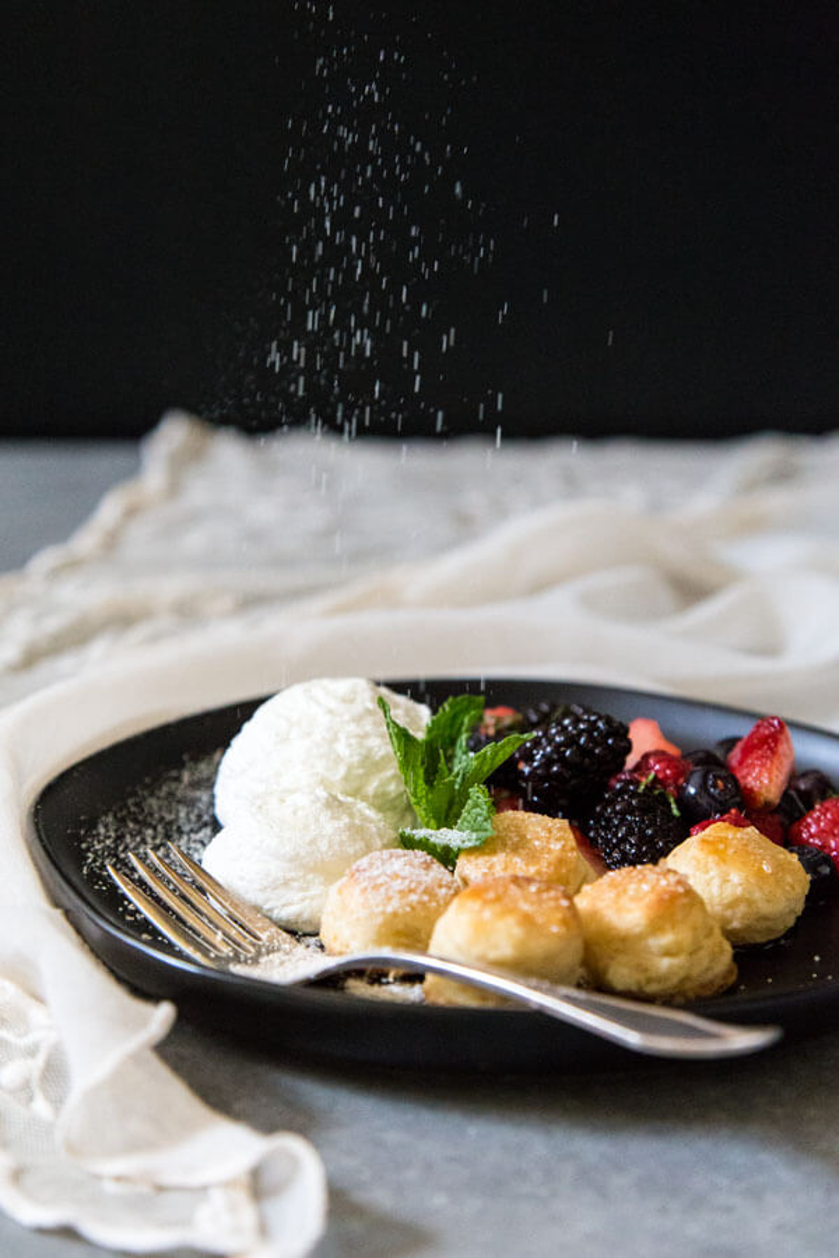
Can u tell how long the fork handle is -> My estimate is 10.3 cm.
Range to the silver fork? -> It's roughly 55.5 cm from the lens.
Does a 10 cm opening suffice to grasp the golden biscuit at <652, 937> across its width? Answer yes or no. -> yes
When you look at this photo, can you tell me which of the two, the golden biscuit at <652, 937> or the strawberry at <764, 762>, is positioned farther away from the camera that took it? -> The strawberry is farther.
Please estimate the real-world length of the silver fork, taking its longest visible dimension. -> Around 17.1 cm, longest side.
Measure the width of the mint sprig from the image. -> I'd put it at 3.8 cm.
Which is further off, the mint sprig or the fork handle? -> The mint sprig, by depth.
Teleop here, how wide is the strawberry at <764, 762> so I can set the jaws? -> I'd say 2.1 cm.
